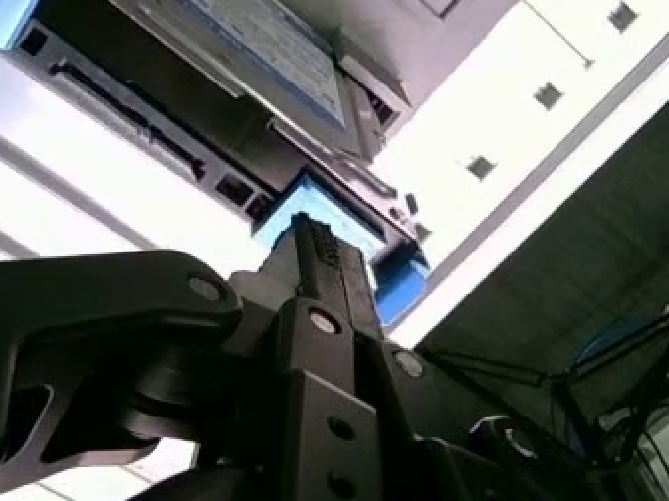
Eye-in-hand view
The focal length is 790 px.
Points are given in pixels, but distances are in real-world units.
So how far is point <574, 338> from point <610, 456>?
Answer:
23.8 cm
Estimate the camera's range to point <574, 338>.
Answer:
137.9 cm
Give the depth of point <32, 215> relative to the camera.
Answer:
34.6 cm
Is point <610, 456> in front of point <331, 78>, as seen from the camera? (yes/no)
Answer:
no
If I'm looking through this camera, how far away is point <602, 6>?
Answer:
32.9 cm
